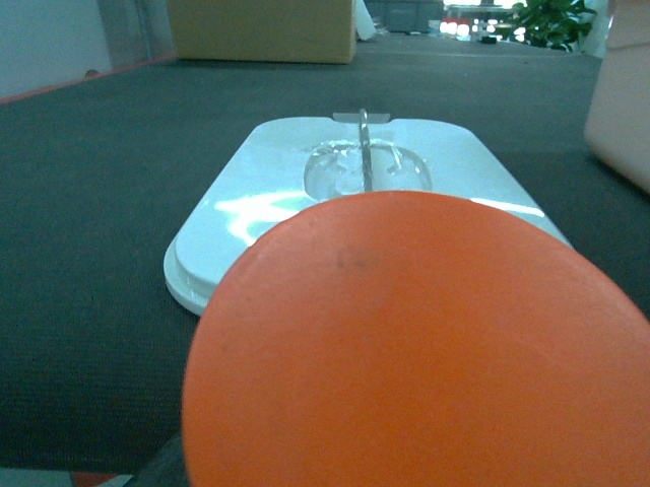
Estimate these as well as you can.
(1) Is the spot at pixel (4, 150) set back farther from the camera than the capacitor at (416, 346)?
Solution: Yep
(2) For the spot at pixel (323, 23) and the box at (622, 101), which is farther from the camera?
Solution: That would be the spot at pixel (323, 23).
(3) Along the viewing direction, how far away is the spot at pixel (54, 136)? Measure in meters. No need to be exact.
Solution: Roughly 0.47 meters from the viewpoint.
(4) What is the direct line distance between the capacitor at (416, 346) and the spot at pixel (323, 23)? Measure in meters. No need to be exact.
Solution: About 1.11 meters.
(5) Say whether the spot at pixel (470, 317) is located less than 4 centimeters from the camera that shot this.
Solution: Nope
